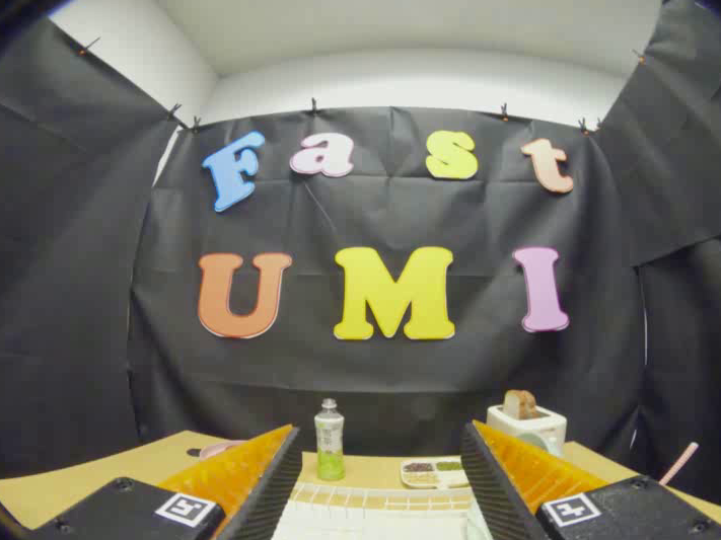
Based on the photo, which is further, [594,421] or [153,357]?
[153,357]

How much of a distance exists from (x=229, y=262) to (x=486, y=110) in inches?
37.32

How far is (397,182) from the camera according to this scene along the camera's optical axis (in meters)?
0.816

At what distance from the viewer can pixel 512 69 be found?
3.212 ft

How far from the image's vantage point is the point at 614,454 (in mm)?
497

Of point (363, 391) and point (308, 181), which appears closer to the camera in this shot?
point (363, 391)

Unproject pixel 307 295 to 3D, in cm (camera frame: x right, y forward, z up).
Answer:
(-12.1, 74.1, -6.5)

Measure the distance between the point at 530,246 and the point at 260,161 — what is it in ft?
2.553

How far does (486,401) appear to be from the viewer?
0.617m

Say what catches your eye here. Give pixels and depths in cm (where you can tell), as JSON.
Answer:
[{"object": "divided snack tray", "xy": [435, 473], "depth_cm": 49.2}, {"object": "green drink bottle", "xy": [331, 439], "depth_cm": 49.5}, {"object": "pink stick", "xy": [678, 463]}, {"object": "plate", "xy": [483, 535]}, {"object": "wooden table", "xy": [64, 493]}, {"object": "white dish rack", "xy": [368, 539], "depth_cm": 27.1}]

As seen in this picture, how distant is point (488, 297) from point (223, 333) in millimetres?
629

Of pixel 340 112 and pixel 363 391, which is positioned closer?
pixel 363 391

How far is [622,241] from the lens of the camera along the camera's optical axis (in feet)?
2.275

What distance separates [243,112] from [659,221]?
1.389m

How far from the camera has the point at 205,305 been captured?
2.447 ft

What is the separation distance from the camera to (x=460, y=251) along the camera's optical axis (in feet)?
2.463

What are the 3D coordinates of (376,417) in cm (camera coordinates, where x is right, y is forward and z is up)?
(3.0, 62.9, -35.9)

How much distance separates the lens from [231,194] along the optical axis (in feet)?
2.737
